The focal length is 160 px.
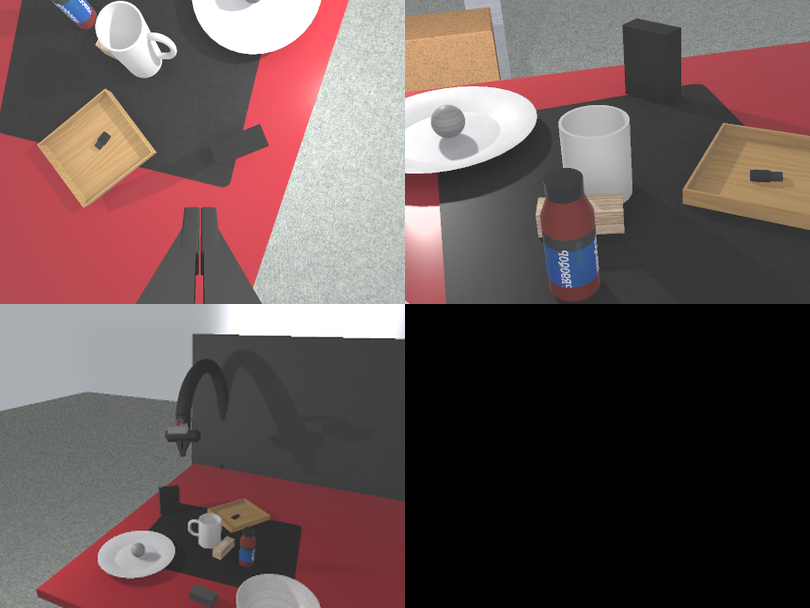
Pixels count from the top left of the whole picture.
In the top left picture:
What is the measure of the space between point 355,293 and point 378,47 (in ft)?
4.366

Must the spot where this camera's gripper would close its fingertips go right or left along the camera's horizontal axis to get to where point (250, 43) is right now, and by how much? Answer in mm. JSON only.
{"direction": "right", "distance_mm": 84}

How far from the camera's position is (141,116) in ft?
0.991

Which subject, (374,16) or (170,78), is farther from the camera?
(374,16)

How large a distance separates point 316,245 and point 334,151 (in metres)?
0.528

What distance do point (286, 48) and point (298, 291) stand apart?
1.205m

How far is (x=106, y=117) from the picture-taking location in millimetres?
303

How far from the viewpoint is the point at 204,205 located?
299mm

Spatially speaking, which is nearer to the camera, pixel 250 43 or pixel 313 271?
pixel 250 43

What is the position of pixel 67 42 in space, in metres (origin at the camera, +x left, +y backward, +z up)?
(0.258, -0.308, 0.210)

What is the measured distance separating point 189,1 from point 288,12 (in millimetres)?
177

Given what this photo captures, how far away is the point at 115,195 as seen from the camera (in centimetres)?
30.9

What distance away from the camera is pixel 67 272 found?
0.316m

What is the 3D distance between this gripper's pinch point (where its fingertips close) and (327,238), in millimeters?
1133

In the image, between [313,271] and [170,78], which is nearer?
[170,78]

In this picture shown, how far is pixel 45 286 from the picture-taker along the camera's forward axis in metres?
0.320

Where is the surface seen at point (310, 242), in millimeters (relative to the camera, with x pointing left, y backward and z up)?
(-598, -890, -497)

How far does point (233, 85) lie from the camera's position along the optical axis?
11.48 inches

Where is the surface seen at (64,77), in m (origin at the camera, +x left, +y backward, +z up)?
(0.266, -0.309, 0.144)

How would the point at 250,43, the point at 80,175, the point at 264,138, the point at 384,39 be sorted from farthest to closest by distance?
the point at 384,39
the point at 80,175
the point at 250,43
the point at 264,138

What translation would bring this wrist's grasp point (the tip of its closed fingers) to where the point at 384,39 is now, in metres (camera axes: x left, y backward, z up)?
(-0.964, -0.752, 0.639)

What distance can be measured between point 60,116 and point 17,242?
0.872 feet

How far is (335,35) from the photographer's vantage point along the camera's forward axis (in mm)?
282

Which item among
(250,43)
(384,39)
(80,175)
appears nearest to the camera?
(250,43)

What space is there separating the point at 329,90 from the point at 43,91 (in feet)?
3.827

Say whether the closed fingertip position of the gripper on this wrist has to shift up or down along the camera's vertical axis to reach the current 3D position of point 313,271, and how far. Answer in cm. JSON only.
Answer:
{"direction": "down", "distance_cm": 61.9}

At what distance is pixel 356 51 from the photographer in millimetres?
861
